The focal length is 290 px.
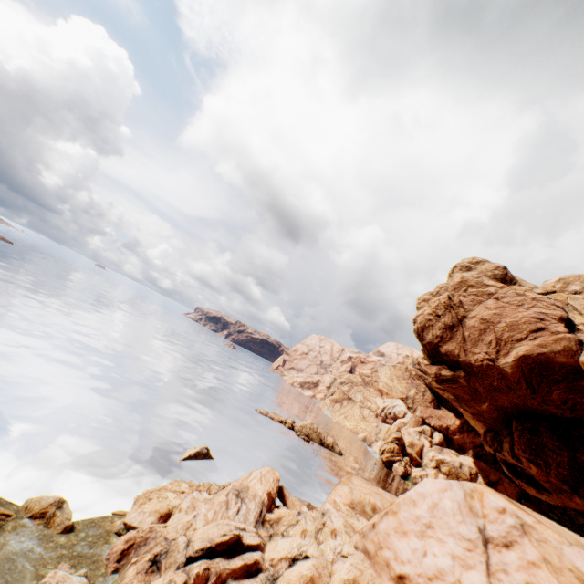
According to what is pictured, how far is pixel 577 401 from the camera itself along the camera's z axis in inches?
1175

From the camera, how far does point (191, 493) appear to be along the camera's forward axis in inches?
664

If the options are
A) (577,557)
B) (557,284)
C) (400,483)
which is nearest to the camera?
(577,557)

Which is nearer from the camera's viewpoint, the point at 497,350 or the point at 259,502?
the point at 259,502

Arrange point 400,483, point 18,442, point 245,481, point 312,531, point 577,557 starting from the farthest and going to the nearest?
point 400,483 > point 18,442 > point 245,481 > point 312,531 > point 577,557

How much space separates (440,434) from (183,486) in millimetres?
66784

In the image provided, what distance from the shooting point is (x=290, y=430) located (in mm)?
51719

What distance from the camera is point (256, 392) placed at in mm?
69688

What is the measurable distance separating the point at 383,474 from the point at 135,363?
4769 cm

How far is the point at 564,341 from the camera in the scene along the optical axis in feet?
95.4

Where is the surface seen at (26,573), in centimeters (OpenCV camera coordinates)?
(-981, 1039, 1077)

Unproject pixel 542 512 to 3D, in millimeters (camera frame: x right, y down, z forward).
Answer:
(48815, 42946, 56906)

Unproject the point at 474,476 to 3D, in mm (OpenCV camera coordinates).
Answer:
(36145, 36505, 57688)

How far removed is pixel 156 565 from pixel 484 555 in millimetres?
11659

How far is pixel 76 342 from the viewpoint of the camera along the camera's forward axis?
40.8 meters

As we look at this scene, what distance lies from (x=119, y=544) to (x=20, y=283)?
68350 mm

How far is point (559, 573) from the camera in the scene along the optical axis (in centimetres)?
805

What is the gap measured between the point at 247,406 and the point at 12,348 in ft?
113

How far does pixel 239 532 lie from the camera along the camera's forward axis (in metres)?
11.2

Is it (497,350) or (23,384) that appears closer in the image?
(23,384)

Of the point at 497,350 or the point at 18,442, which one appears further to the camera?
the point at 497,350

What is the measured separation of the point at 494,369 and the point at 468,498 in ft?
92.2

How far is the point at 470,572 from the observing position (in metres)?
8.77
